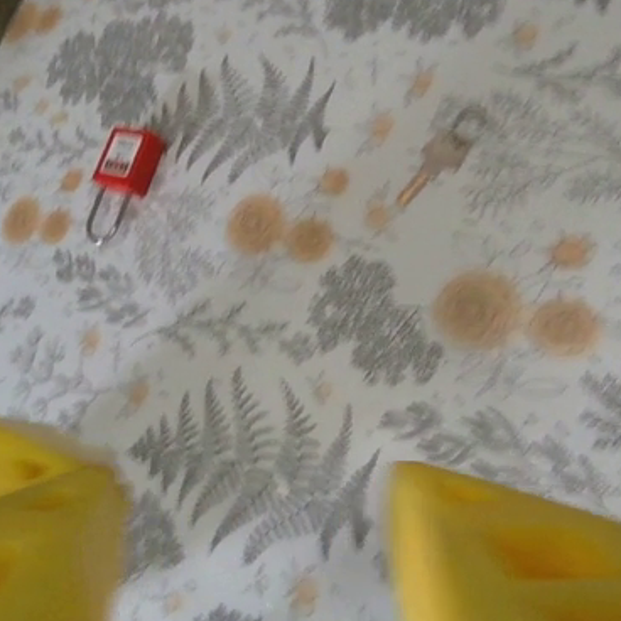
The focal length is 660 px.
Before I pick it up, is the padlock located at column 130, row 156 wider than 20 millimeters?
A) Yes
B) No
A) Yes
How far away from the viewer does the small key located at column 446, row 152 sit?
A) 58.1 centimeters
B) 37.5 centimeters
B) 37.5 centimeters
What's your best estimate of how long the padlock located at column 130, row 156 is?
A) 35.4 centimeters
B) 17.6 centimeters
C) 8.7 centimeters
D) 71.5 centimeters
C) 8.7 centimeters
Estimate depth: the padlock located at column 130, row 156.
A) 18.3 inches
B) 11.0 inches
A) 18.3 inches
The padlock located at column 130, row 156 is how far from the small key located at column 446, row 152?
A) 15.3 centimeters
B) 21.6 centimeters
B) 21.6 centimeters
